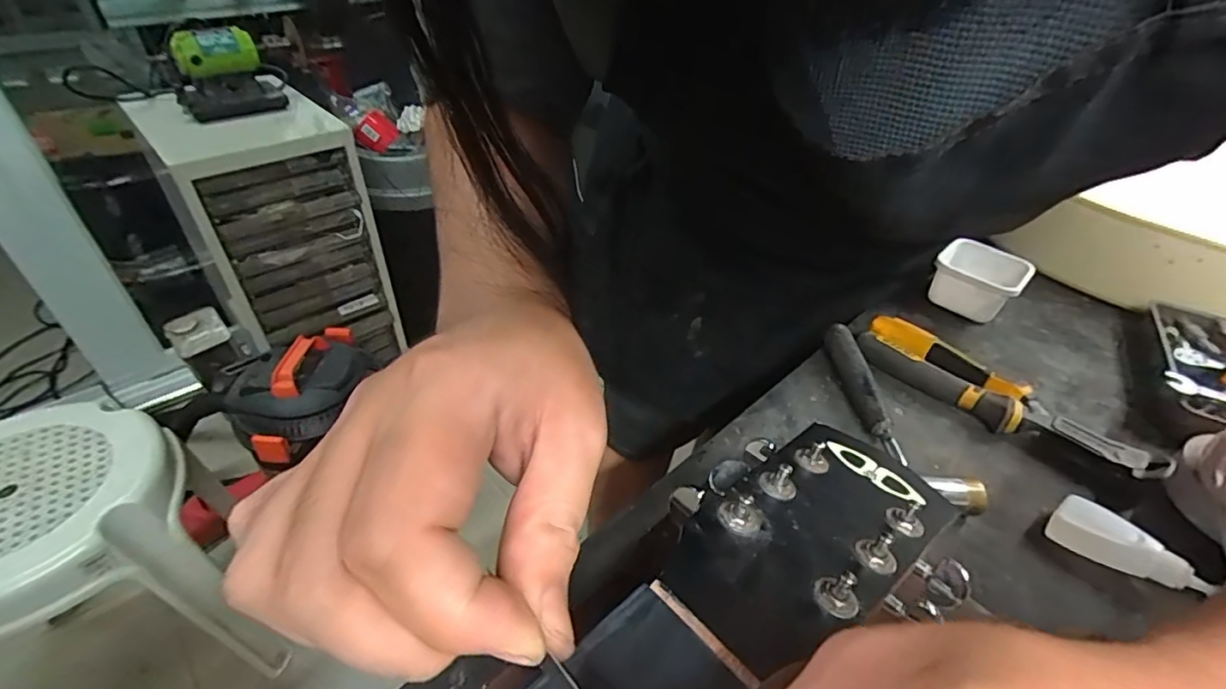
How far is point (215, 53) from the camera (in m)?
0.87
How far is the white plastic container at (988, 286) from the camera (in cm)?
54.1
